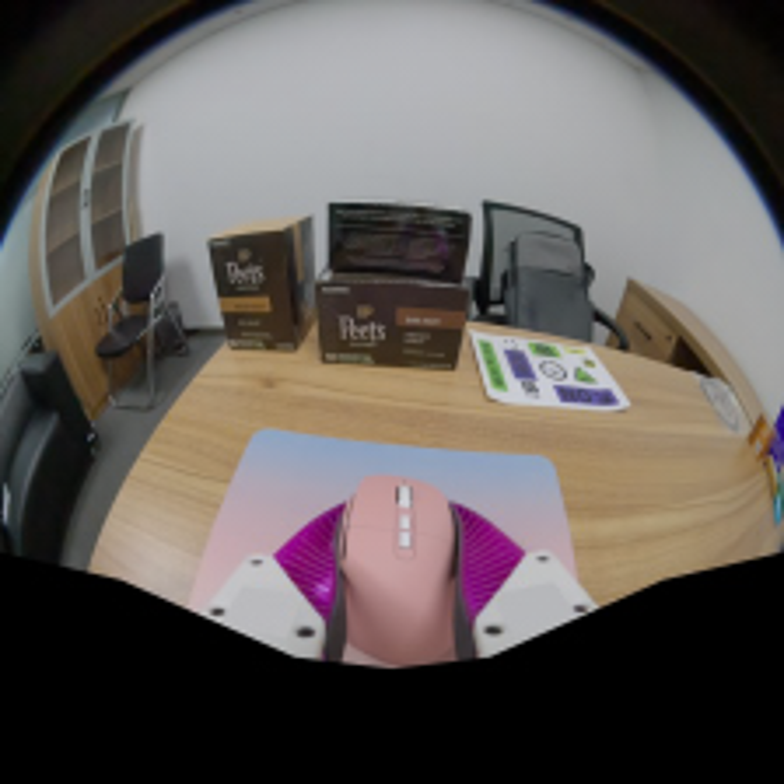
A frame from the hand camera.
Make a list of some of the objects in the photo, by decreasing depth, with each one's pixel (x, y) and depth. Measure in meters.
1. black mesh office chair: [537, 278]; 0.862 m
2. white sticker sheet: [512, 369]; 0.343 m
3. brown coffee box: [362, 316]; 0.296 m
4. brown coffee box: [264, 278]; 0.291 m
5. pink blue mouse pad: [281, 484]; 0.215 m

